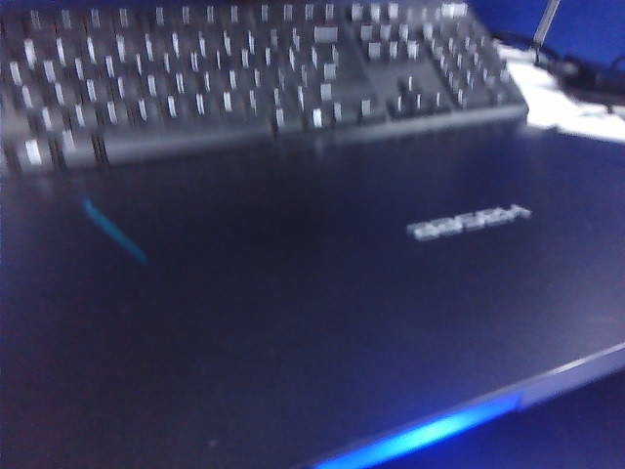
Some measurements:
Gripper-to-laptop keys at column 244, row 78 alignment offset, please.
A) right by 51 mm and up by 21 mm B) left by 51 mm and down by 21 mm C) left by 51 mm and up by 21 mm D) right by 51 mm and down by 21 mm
C
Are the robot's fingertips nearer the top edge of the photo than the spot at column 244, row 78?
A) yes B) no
B
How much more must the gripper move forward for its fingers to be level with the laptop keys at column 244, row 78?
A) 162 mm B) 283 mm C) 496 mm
B
